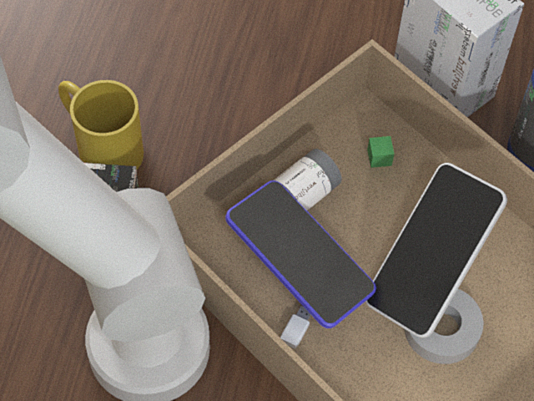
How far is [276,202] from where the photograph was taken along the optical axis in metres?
1.14

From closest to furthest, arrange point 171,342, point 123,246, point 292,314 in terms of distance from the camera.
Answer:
point 123,246 < point 171,342 < point 292,314

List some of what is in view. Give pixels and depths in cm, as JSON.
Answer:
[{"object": "mug", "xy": [104, 116], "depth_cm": 121.9}]

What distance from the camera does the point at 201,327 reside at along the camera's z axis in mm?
1093

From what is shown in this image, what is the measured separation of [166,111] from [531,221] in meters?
0.39

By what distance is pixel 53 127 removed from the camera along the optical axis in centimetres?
124.1

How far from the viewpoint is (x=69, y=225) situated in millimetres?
822

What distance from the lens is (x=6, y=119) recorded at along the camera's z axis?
0.68m

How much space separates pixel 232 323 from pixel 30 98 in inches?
13.54

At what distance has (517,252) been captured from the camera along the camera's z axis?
1.18 metres

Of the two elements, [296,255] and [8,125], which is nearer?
[8,125]

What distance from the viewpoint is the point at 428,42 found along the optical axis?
1191 mm

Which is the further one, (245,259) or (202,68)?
(202,68)

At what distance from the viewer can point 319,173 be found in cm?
116.8

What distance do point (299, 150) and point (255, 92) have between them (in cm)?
8.7

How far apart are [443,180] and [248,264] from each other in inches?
8.05

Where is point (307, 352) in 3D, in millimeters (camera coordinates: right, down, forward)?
(38, 141, 1118)

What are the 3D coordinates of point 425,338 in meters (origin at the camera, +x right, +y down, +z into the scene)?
(0.147, 0.127, 1.106)
